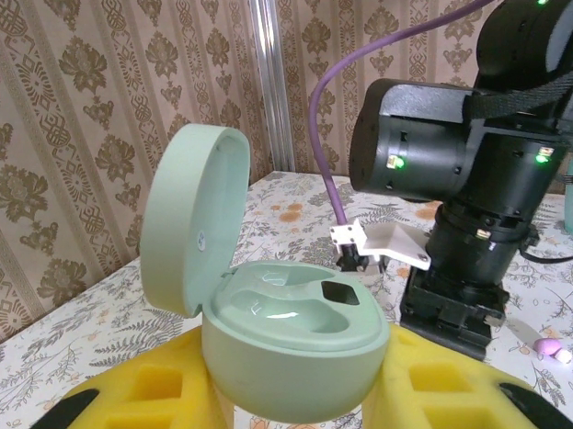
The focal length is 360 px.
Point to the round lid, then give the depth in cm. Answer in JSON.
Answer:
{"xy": [191, 215], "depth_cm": 7.0}

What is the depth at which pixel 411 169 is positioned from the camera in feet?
0.665

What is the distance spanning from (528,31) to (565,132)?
60mm

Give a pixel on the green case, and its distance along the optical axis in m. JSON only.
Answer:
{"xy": [288, 334], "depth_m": 0.069}

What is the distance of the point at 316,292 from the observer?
0.088 m

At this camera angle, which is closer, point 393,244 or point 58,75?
point 393,244

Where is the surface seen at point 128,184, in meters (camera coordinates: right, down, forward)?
(-0.256, -0.049, 0.580)

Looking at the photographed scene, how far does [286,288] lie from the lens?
3.49 inches

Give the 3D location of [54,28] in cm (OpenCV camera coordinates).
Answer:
(-30.0, -24.1, 46.4)

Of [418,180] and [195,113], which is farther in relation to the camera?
[195,113]

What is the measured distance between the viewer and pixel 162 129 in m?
0.624

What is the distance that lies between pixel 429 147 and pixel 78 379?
0.400 meters

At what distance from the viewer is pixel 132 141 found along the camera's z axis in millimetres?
578

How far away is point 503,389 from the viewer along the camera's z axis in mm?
64

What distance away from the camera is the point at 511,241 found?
0.227 meters

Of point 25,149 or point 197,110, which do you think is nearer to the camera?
point 25,149

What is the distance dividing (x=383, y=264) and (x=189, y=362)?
223 mm

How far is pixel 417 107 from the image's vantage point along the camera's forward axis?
0.652ft

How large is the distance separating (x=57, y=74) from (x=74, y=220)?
0.647 ft
